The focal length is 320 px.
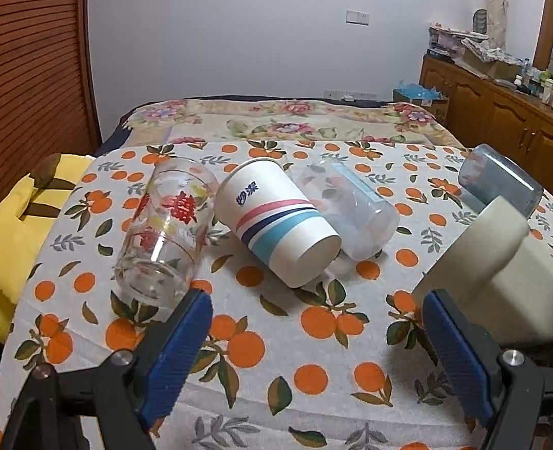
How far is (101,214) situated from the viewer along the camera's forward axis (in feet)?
0.94

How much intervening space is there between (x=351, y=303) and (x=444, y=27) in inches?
98.72

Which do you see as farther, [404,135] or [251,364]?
[404,135]

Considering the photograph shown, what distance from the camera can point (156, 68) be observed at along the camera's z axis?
184.0cm

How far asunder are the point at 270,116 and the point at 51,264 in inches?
44.30

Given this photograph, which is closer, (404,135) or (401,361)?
(401,361)

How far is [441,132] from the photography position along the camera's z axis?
1157mm

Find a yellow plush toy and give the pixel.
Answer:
[9, 248]

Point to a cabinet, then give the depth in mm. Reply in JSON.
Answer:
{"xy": [526, 130], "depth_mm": 1173}

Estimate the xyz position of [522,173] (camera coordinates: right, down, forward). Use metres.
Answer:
(0.283, -0.058, 0.280)

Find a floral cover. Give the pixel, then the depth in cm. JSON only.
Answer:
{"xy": [281, 122], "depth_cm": 117.5}

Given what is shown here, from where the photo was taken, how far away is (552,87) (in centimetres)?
109.2

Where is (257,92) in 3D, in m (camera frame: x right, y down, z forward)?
(-0.151, -0.919, 2.069)

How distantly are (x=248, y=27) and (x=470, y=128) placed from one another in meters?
1.58

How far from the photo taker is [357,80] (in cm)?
209.2

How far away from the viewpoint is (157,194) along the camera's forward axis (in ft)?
0.72

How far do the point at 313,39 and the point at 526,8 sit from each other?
156.7 centimetres

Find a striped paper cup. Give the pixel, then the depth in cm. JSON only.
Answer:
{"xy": [278, 222], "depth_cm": 21.1}

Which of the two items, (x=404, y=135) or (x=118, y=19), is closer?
(x=404, y=135)

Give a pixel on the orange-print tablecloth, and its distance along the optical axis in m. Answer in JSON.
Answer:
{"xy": [270, 360], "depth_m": 0.186}

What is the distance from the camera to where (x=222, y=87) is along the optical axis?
200.9cm

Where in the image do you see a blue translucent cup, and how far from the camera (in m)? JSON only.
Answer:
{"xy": [501, 186], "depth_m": 0.288}

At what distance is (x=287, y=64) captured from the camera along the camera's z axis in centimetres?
196.7
